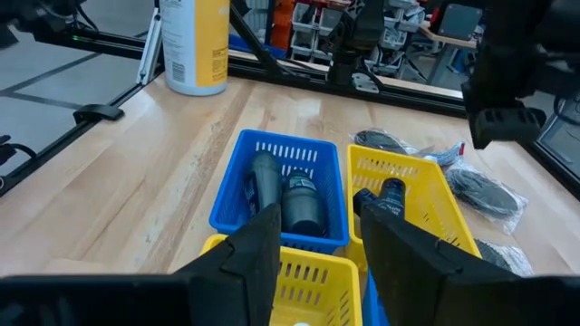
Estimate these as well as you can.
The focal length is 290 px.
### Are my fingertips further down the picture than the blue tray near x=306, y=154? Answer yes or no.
yes

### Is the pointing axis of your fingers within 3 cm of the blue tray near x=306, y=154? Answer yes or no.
no

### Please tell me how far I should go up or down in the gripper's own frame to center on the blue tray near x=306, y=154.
down: 5.7 cm

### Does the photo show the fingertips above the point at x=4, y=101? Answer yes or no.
no

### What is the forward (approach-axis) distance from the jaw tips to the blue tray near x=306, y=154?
roughly 24.1 cm

